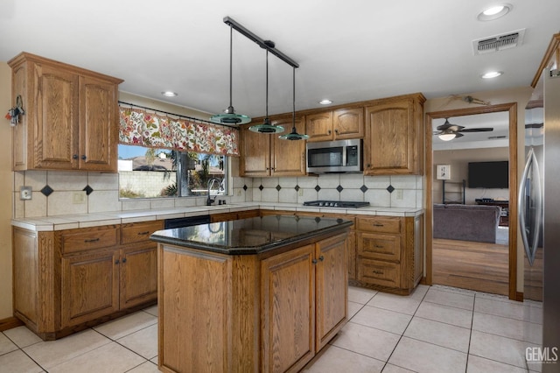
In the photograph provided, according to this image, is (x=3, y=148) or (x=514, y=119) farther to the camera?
(x=514, y=119)

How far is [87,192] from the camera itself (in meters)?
3.13

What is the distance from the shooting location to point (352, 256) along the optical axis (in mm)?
3615

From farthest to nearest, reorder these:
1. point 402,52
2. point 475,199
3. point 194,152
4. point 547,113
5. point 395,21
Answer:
point 475,199 > point 194,152 > point 402,52 > point 395,21 > point 547,113

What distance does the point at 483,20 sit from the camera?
1949 mm

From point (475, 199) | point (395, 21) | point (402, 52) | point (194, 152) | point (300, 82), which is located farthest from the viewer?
point (475, 199)

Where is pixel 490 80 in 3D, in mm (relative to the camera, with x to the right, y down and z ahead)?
(2094, -1049, 3062)

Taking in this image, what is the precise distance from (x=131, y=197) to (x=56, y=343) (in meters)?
1.61

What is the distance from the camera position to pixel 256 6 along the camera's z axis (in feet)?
5.94

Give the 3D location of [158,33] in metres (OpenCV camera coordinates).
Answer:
(-0.84, -1.06, 2.13)

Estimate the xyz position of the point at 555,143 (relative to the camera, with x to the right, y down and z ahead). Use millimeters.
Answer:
(1356, -213, 1517)

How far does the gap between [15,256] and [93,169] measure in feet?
3.11

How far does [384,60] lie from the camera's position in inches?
102

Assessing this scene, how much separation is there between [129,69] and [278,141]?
225 cm

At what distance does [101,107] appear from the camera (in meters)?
2.88

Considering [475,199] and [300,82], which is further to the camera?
[475,199]

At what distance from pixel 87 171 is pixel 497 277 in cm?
483

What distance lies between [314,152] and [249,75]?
1589mm

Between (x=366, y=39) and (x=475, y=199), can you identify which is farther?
(x=475, y=199)

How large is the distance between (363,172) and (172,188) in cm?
245

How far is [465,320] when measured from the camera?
108 inches

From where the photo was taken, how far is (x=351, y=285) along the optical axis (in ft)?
12.2

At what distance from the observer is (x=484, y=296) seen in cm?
333
